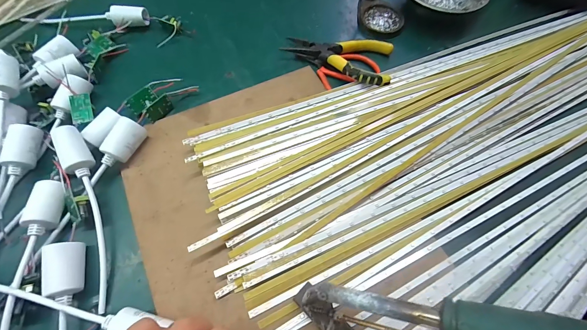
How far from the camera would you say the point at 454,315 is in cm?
16.0

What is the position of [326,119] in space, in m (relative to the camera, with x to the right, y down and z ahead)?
(0.038, -0.053, 0.313)

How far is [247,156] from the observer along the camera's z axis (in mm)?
288

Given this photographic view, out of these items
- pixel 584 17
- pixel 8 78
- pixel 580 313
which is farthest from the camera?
pixel 584 17

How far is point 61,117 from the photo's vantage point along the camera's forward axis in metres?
0.32

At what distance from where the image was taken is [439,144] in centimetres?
31.1

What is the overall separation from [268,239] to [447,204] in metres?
0.19

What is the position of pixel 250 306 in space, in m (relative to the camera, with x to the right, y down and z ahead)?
(-0.039, 0.127, 0.244)

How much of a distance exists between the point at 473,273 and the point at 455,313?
0.12 metres

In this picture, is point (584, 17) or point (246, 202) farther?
point (584, 17)

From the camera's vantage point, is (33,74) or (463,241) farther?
(33,74)

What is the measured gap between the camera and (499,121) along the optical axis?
0.33 meters

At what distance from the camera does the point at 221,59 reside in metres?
0.38

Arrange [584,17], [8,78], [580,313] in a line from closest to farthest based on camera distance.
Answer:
[580,313]
[8,78]
[584,17]

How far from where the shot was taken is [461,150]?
0.32 metres

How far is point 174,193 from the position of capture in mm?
289

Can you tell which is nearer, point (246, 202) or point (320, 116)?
point (246, 202)

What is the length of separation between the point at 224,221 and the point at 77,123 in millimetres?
205

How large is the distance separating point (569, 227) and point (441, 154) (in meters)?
0.14

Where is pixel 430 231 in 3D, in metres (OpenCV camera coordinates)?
(0.140, 0.068, 0.277)

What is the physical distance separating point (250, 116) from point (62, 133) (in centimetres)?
18.8

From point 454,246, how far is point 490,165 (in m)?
0.11

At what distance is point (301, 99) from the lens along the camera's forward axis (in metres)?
0.34
